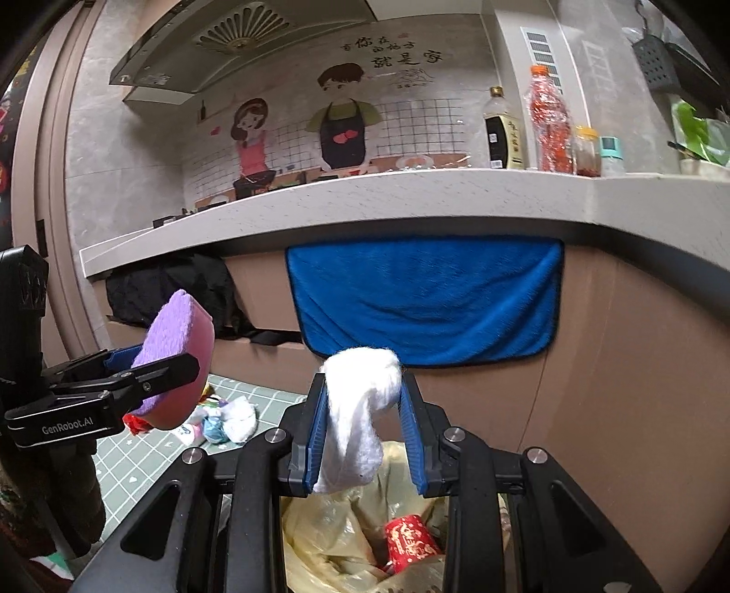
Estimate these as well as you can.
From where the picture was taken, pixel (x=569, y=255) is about 0.270 meters away.
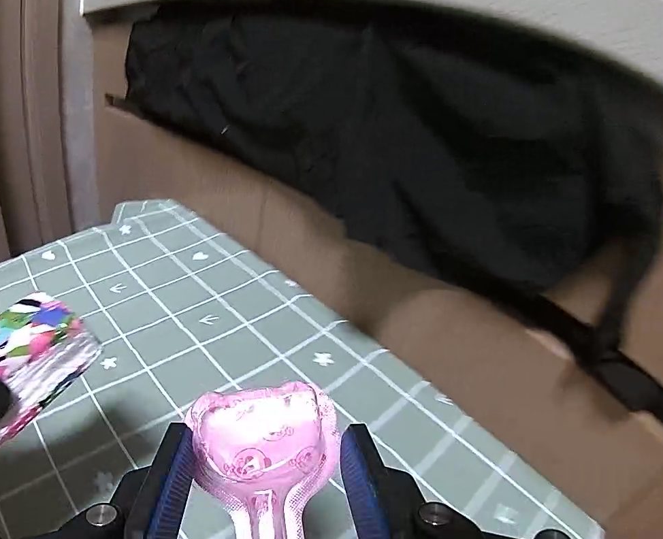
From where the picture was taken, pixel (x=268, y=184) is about 0.421 meters away.
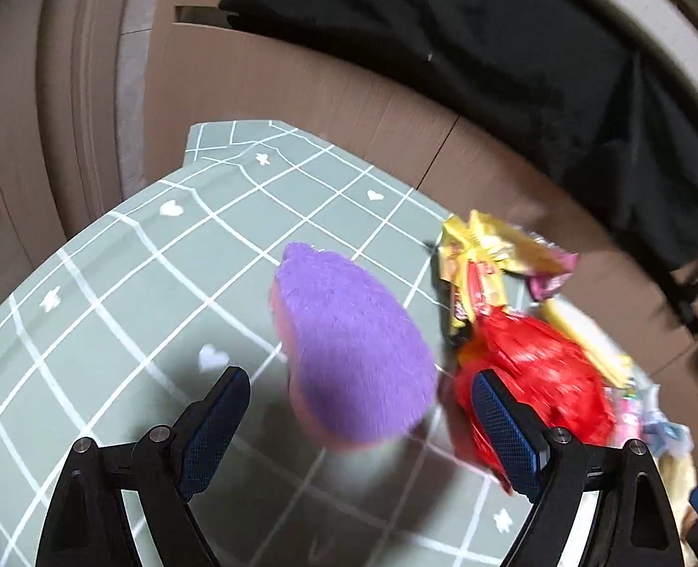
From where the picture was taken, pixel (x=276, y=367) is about 0.144 meters away.
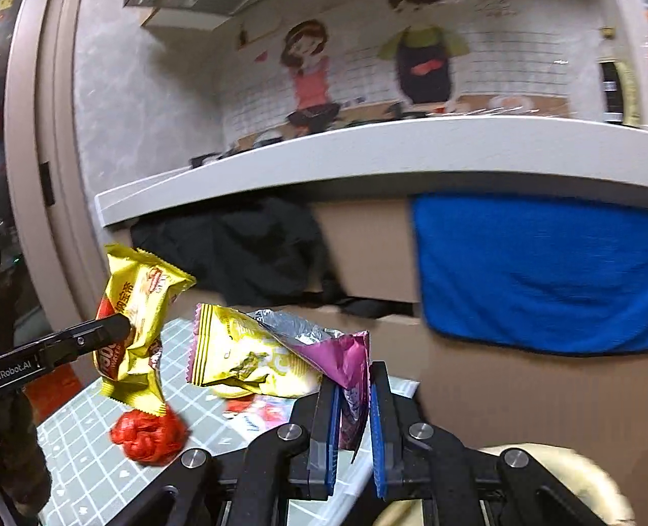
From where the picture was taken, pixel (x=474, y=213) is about 0.283 meters away.
